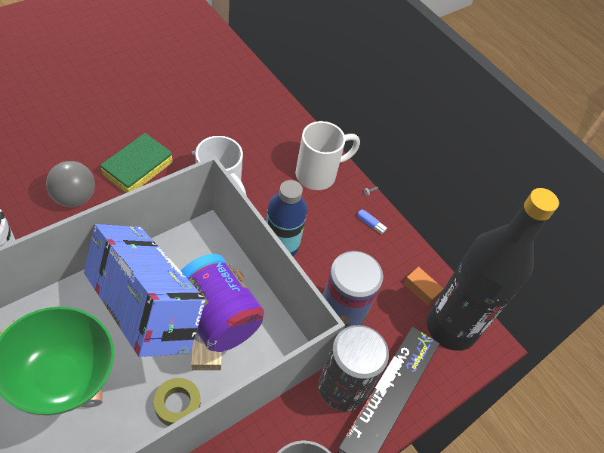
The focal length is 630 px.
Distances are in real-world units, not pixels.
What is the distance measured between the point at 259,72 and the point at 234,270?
498 millimetres

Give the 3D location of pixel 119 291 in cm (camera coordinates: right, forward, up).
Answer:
(-21.3, 74.1, -7.5)

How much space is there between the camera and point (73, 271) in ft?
2.849

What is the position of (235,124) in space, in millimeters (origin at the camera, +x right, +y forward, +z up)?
(-113, 1072, 173)

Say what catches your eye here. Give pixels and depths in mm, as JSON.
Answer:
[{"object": "block", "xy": [423, 286], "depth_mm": 911}, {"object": "bottle", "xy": [288, 214], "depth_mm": 850}, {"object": "can", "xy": [353, 286], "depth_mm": 779}]

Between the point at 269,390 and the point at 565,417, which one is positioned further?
the point at 565,417

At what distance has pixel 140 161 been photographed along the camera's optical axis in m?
0.972

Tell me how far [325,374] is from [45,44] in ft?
2.560

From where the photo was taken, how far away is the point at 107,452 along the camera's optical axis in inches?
29.44

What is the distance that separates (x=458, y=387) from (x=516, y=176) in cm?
34.7

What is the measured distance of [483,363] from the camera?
87.7 cm

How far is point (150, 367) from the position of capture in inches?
31.99

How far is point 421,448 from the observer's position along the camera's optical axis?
170.2 cm

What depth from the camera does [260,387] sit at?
0.735 m

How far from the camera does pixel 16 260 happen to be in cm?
77.9

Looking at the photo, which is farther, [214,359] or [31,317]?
[214,359]

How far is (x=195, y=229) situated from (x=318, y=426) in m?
0.337
